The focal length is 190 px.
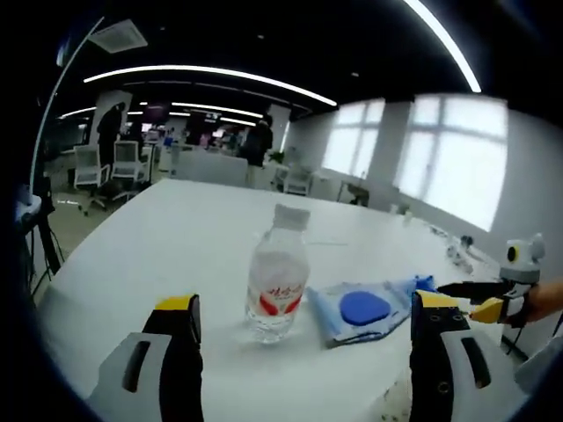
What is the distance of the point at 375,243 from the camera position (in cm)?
66.2

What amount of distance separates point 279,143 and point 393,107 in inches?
152.00

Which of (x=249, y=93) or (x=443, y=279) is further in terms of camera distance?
(x=249, y=93)

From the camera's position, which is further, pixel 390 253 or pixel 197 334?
pixel 390 253

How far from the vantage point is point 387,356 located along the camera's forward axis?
195 millimetres

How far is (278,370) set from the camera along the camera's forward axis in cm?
15.9

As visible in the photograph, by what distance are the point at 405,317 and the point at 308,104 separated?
5.743 m

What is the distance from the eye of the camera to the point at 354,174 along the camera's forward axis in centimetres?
353.9

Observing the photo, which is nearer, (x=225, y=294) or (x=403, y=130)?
(x=225, y=294)

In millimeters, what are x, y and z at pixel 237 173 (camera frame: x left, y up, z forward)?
(388, 263, 1069)

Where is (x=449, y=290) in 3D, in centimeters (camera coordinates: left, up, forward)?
(-23.6, -11.7, 20.9)

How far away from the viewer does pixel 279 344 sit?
19.9 centimetres

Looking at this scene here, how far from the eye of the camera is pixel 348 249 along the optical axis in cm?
55.2

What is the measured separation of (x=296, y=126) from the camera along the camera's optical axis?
20.110 feet

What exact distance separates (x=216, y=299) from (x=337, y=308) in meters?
0.192

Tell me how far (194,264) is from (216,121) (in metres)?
3.267

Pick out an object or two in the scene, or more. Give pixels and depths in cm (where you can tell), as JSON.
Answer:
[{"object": "clear water bottle", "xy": [276, 286]}, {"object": "white table", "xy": [149, 229], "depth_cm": 34.7}, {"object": "blue oval lid", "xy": [363, 309], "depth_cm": 28.2}]

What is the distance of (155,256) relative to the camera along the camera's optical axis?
272mm
